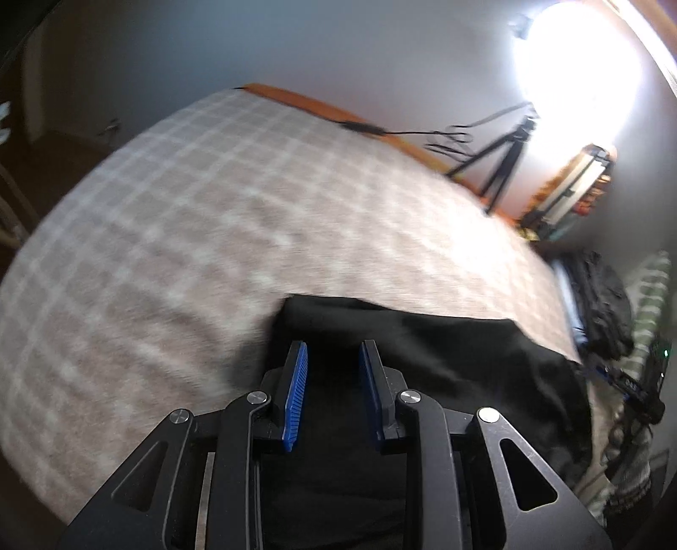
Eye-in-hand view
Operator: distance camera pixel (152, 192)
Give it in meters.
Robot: 0.165m, roughly.
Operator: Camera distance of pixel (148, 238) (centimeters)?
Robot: 14.6cm from the camera.
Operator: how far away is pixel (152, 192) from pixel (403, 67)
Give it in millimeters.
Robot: About 417mm, straight-line.
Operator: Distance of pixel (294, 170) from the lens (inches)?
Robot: Roughly 9.6in from the viewpoint.
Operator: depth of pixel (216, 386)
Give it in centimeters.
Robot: Approximately 12.2cm.
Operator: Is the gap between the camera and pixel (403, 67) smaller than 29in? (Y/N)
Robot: Y
